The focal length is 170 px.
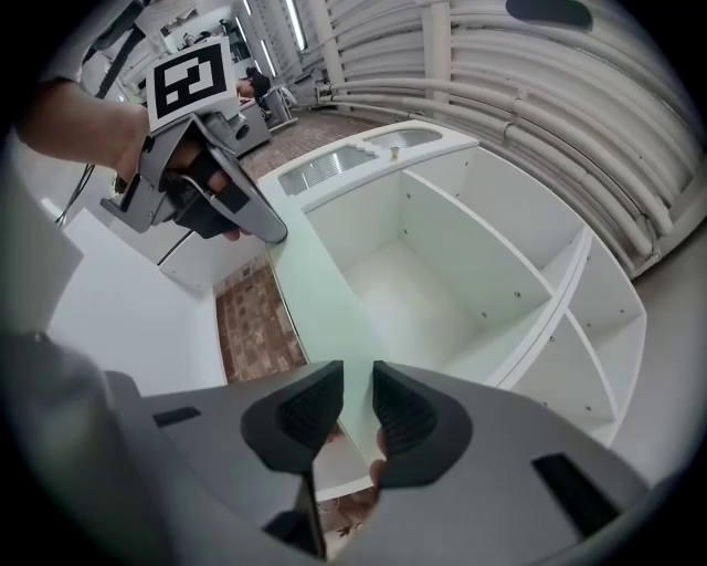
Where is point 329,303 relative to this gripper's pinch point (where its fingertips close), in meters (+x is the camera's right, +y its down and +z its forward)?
(-0.016, -0.035, 0.029)

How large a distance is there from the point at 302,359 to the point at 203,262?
53.5cm

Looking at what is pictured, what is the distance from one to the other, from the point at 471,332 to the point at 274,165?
180.4 cm

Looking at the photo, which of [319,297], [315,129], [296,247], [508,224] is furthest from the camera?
[315,129]

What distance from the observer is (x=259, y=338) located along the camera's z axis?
21.94 inches

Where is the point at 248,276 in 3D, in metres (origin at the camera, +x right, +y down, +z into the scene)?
(-0.511, -0.021, 0.700)

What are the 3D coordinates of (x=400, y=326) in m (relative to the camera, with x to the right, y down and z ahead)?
(0.114, 0.120, 0.428)

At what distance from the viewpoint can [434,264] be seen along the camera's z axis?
0.441 meters

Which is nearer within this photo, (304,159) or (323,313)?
(323,313)

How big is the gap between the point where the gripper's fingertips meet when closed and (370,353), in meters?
0.020

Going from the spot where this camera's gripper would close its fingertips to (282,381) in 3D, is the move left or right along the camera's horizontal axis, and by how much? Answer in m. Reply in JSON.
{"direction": "left", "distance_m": 0.030}

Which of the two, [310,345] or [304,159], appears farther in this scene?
[304,159]

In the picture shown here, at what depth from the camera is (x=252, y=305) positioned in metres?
0.626

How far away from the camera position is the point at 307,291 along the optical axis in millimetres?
141

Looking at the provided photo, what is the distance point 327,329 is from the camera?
5.03 inches

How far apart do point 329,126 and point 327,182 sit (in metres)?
2.037

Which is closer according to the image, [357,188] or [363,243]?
[357,188]

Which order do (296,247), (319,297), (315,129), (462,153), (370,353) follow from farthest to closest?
(315,129) → (462,153) → (296,247) → (319,297) → (370,353)

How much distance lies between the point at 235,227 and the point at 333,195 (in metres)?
0.222

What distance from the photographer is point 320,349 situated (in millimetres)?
123

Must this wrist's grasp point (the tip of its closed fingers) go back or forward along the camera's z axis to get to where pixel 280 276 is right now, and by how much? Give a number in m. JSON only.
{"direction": "forward", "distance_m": 0.044}

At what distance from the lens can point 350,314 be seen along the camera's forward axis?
130 millimetres

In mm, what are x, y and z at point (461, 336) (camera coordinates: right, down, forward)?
(269, 143, 383)

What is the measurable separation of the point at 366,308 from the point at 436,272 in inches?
8.90

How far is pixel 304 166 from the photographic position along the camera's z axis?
0.426 metres

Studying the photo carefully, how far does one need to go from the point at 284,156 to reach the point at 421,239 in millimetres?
1630

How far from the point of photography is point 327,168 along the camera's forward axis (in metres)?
0.389
